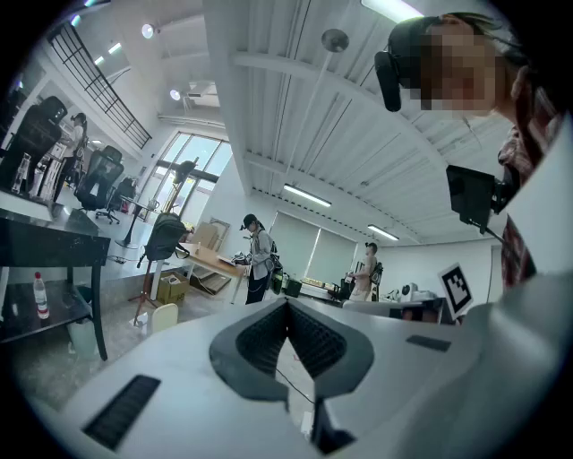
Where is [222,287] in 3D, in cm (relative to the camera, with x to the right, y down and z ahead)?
(-128.1, 117.9, 252.3)

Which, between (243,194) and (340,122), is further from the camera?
(243,194)

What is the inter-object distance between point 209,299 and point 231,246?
7.884 ft

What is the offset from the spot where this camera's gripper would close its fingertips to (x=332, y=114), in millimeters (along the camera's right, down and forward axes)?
(599, -1524, 1239)

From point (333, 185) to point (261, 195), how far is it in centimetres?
254.1

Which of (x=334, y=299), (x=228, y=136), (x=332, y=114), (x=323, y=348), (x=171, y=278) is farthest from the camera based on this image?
(x=334, y=299)

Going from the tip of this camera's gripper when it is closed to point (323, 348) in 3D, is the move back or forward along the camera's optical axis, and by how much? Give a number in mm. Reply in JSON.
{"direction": "back", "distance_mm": 48}

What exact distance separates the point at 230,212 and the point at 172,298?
336.2cm

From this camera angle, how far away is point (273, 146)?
7.630 feet

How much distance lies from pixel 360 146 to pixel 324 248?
357.8 centimetres

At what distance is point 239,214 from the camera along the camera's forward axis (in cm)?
434.5

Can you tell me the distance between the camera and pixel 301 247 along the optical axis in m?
4.601

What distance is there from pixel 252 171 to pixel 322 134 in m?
2.214

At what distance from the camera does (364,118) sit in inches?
48.56

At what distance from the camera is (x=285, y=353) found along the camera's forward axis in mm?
1249

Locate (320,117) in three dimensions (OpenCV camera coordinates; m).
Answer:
(0.481, -1.493, 1.459)

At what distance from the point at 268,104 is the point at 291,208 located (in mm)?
3361

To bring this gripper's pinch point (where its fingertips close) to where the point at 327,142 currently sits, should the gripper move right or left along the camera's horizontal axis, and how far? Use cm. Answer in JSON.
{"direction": "right", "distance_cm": 65.3}

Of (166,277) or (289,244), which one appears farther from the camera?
(289,244)

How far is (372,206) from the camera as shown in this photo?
297.4 cm

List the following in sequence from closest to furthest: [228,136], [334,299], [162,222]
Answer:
[162,222] < [228,136] < [334,299]

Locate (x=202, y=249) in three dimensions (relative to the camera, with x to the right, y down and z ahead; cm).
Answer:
(-123.9, 29.5, 185.6)

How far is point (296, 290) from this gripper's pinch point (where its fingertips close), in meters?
4.111

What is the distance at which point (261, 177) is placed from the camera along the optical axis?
358.1cm

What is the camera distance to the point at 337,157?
2036 millimetres

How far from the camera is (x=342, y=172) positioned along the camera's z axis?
2.342m

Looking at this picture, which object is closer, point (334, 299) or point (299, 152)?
point (299, 152)
